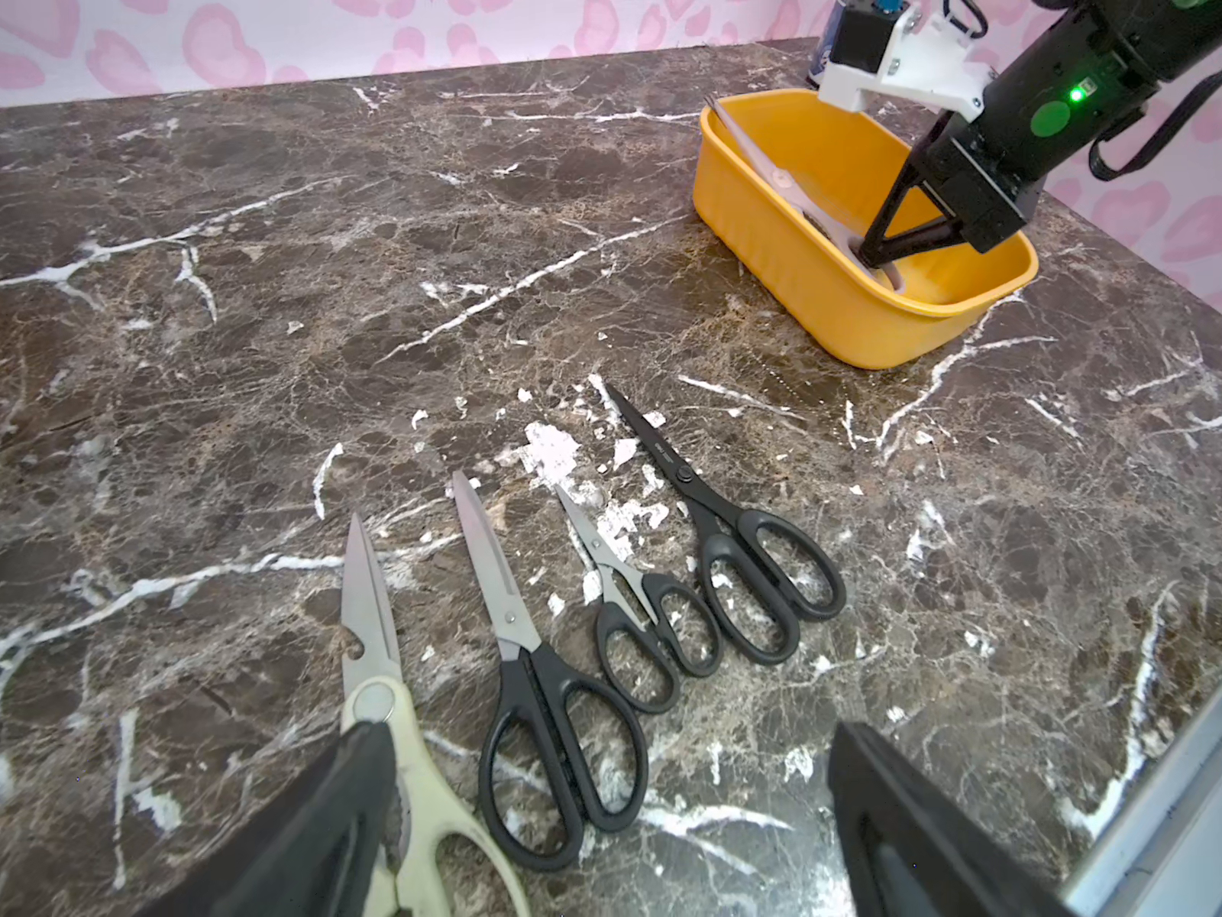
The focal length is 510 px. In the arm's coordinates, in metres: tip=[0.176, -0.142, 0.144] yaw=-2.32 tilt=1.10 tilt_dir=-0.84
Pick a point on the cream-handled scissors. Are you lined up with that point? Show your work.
Cream-handled scissors: pixel (379, 698)
Going straight down, the gripper lands at: (551, 800)
Offset right in the picture ≈ -0.071 m
Offset up in the picture ≈ 0.031 m
Picture right, in the arm's axes = (cos(yaw), sin(yaw)) = (cos(-2.32), sin(-2.32)) = (-0.681, -0.732)
Picture up, in the arm's axes = (-sin(yaw), cos(yaw)) = (0.732, -0.681)
Move = offset right · picture right + offset up · picture up = -0.071 · (-0.681, -0.732) + 0.031 · (0.732, -0.681) = (0.071, 0.031) m
Goal = tip + move = (0.176, -0.142) + (0.071, 0.031) = (0.247, -0.111) m
Length of the move = √(0.071² + 0.031²) = 0.077 m
Lined up (within 0.02 m)? 0.077 ≥ 0.02, so no
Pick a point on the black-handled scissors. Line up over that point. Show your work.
Black-handled scissors: pixel (735, 549)
Going straight down, the gripper lands at: (551, 800)
Offset right in the picture ≈ 0.086 m
Offset up in the picture ≈ 0.102 m
Picture right, in the arm's axes = (cos(yaw), sin(yaw)) = (cos(-2.32), sin(-2.32)) = (-0.681, -0.732)
Picture up, in the arm's axes = (-sin(yaw), cos(yaw)) = (0.732, -0.681)
Move = offset right · picture right + offset up · picture up = 0.086 · (-0.681, -0.732) + 0.102 · (0.732, -0.681) = (0.016, -0.132) m
Goal = tip + move = (0.176, -0.142) + (0.016, -0.132) = (0.192, -0.274) m
Length of the move = √(0.016² + (-0.132)²) = 0.133 m
Lined up before moving (within 0.02 m)? 0.133 ≥ 0.02, so no
